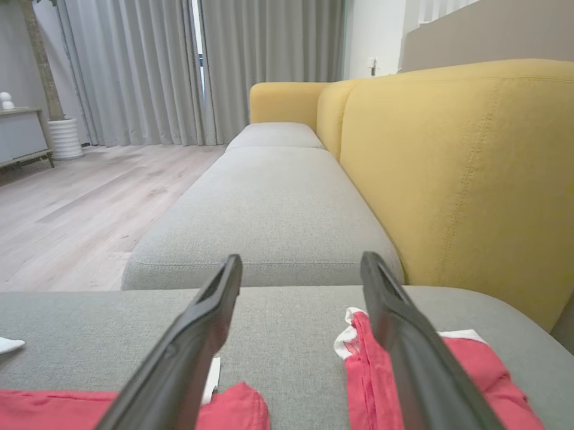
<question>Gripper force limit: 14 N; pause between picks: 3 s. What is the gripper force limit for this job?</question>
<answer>14 N</answer>
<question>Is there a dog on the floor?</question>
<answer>No, there is no dog on the floor.</answer>
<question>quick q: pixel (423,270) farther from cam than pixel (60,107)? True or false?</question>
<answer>false</answer>
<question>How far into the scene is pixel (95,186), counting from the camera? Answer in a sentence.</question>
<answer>Its depth is about 214cm.</answer>
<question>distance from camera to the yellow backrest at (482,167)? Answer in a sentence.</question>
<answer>The camera is 44cm from the yellow backrest at (482,167).</answer>
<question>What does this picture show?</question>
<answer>A gripper is held over a grey seat with red and white cloth items on it, with a yellow sofa back, a wood-look floor and grey curtains beyond.</answer>
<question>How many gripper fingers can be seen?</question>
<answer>Two</answer>
